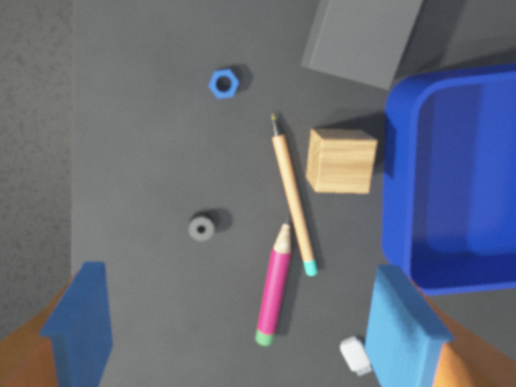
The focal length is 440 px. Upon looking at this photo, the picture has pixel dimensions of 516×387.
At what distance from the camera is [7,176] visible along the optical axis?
120.2cm

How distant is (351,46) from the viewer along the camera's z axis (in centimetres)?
30.4

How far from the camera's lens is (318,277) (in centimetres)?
39.9

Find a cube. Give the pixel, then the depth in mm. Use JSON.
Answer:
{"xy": [341, 161], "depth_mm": 324}

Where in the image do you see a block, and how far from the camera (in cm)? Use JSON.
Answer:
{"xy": [366, 13], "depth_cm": 29.8}

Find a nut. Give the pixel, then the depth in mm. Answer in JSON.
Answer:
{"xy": [230, 90], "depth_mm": 330}

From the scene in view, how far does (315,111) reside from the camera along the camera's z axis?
0.351 meters

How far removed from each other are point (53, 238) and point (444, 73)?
4.022 ft

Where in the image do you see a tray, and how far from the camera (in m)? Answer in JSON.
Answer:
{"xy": [492, 173], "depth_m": 0.377}

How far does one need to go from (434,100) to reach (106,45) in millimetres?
252

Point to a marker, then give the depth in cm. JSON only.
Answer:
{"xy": [275, 286], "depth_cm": 38.0}

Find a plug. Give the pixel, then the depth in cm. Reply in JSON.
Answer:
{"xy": [356, 354], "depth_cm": 42.1}

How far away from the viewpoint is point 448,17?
338mm

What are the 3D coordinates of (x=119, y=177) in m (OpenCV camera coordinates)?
(-0.115, -0.013, 0.354)

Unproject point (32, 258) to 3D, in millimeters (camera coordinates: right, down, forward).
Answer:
(-698, 200, 1288)

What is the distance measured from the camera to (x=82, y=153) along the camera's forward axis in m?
0.345

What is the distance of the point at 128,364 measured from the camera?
0.414 metres

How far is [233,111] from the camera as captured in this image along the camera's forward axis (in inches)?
13.59
